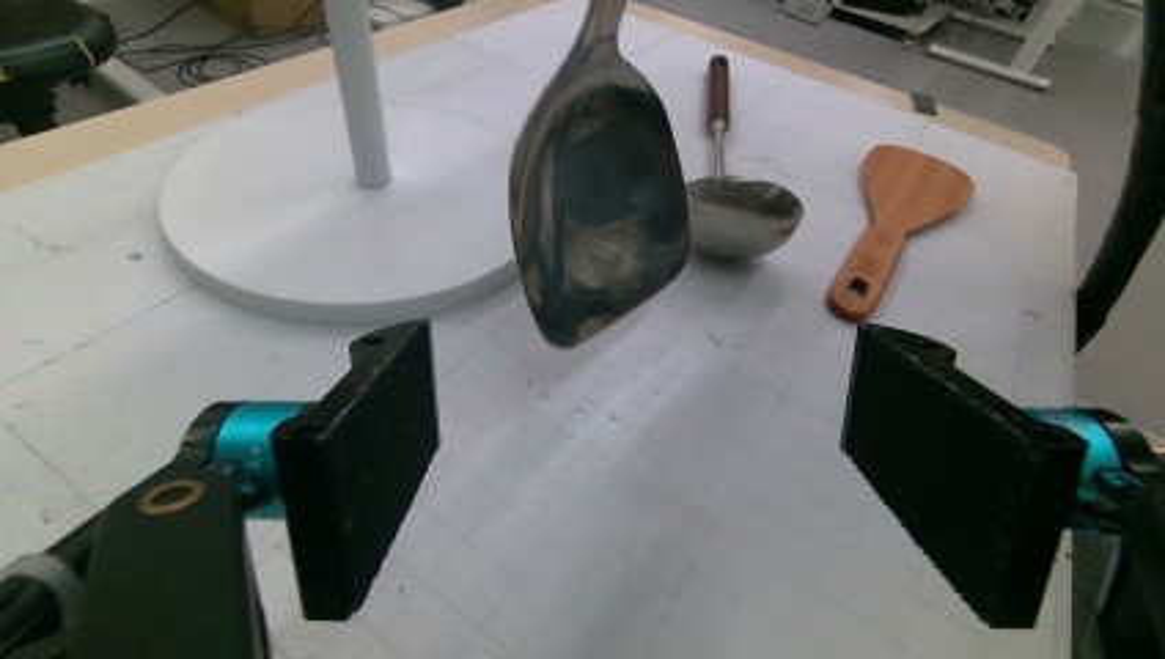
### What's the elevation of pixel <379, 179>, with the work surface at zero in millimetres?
16 mm

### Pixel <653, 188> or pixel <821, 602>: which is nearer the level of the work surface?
pixel <821, 602>

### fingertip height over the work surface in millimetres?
119 mm

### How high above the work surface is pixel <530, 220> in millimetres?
94 mm

